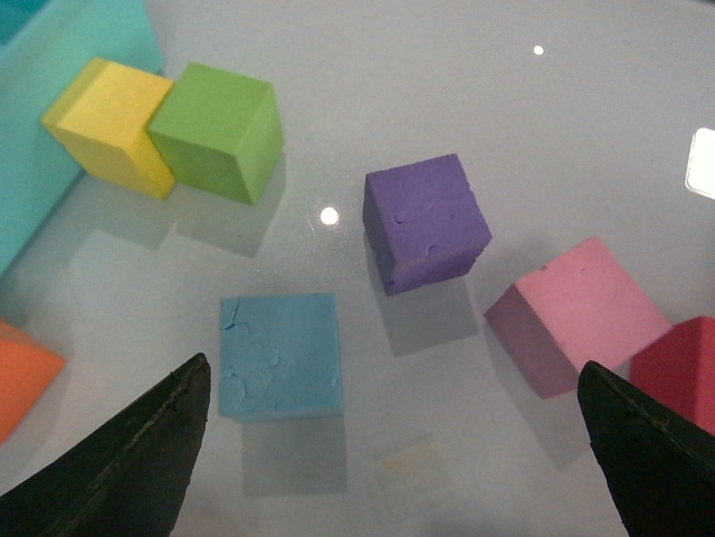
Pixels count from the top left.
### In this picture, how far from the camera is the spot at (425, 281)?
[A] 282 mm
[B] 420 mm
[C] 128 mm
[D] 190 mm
A

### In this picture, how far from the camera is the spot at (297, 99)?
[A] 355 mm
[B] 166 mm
A

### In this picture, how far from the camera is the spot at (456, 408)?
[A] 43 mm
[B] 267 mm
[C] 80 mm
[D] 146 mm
B

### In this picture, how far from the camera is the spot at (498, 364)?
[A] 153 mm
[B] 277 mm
B

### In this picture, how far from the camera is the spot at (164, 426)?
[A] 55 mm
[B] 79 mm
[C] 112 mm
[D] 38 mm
B

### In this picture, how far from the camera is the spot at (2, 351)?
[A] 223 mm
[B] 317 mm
A

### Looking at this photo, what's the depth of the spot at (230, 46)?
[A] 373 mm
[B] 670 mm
A

